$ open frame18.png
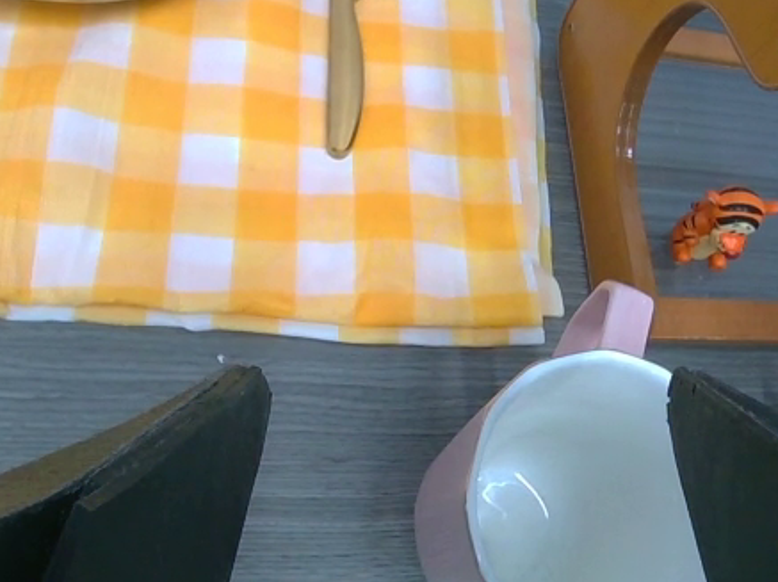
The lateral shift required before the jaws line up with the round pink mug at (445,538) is 7 mm to the left.
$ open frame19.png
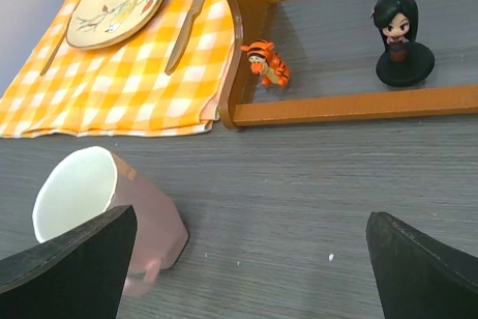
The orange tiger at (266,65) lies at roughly 365 mm from the camera.
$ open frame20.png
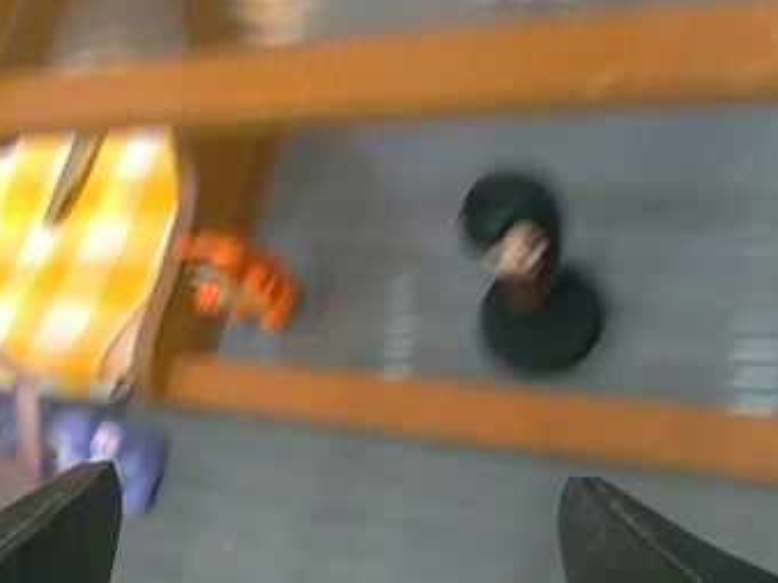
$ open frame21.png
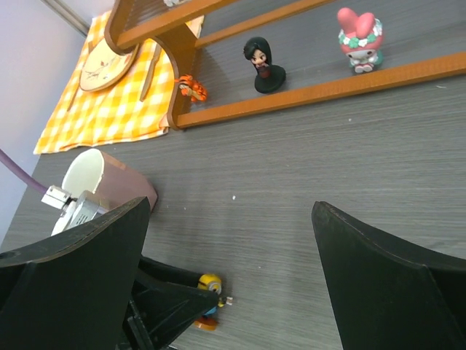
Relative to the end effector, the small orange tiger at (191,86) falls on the left.
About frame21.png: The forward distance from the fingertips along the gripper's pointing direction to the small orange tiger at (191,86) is 288 mm.
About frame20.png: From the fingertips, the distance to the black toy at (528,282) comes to 182 mm.
